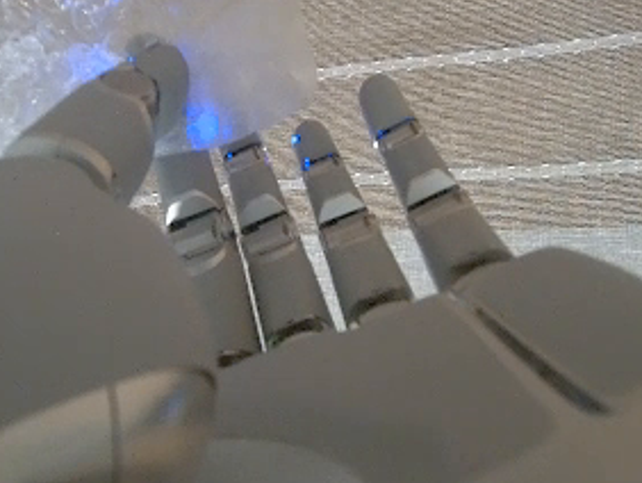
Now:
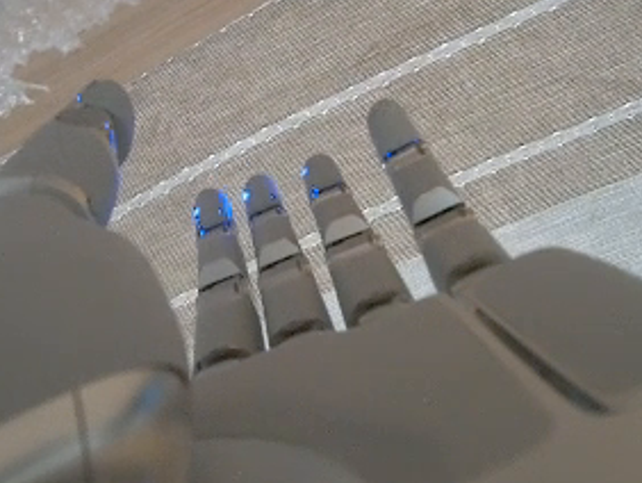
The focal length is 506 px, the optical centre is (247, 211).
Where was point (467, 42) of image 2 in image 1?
[492, 57]
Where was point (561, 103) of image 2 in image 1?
[558, 139]
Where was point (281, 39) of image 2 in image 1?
out of view
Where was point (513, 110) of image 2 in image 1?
[513, 130]
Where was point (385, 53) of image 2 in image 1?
[418, 41]
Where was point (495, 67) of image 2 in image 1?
[510, 86]
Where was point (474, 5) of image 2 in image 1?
[509, 26]
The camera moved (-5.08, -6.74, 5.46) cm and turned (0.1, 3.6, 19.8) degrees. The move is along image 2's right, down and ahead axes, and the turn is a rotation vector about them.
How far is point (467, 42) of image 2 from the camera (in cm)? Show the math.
Same point in image 1: (492, 57)
Lens distortion: small, but non-square pixels can throw off triangulation
Depth by eye ≈ 46.3 cm
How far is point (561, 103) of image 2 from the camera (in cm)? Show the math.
Same point in image 1: (558, 139)
Lens distortion: small, but non-square pixels can throw off triangulation
Depth by eye ≈ 45.9 cm
